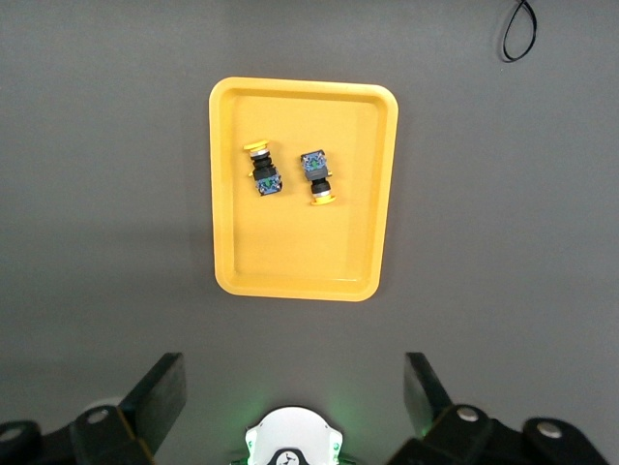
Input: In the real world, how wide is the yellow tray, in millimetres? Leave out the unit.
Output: 265
